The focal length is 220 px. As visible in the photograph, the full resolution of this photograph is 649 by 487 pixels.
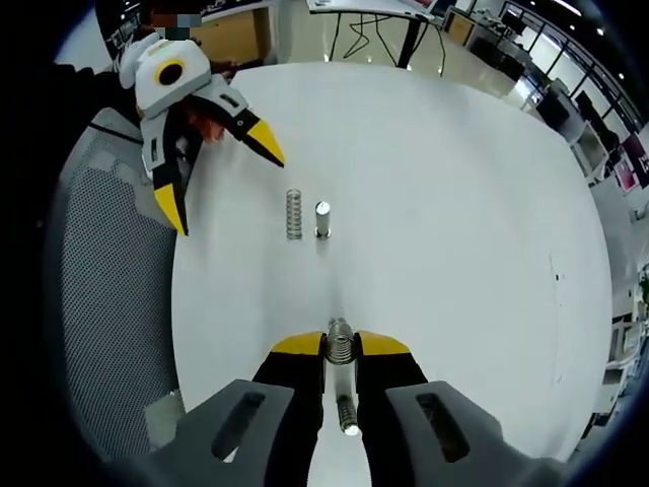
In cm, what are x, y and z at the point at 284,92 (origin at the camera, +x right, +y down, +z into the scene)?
(-8.2, -25.2, 29.8)

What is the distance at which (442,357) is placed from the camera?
0.182 meters

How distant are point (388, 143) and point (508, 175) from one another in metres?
0.234

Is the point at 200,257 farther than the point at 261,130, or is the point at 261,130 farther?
the point at 200,257

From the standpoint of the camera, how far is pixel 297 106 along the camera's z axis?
0.936 feet

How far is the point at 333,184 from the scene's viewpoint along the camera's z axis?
24.0cm

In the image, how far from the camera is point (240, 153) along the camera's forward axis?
0.825 ft

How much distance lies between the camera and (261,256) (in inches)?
8.26

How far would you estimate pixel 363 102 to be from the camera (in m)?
0.294

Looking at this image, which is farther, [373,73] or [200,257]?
[373,73]

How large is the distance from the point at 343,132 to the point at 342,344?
0.854 ft

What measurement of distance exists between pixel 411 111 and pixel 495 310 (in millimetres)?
326

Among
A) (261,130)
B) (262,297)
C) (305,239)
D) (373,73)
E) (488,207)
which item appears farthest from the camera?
(373,73)

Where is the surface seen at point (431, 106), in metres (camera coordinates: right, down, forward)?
(0.182, -0.247, 0.308)

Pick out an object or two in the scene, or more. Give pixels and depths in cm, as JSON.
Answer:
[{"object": "small coil spring", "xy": [342, 346], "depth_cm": 10.6}]

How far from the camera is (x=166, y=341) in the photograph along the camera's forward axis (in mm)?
184

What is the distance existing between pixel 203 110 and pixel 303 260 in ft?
0.622

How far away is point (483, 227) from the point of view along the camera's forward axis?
23.3 centimetres
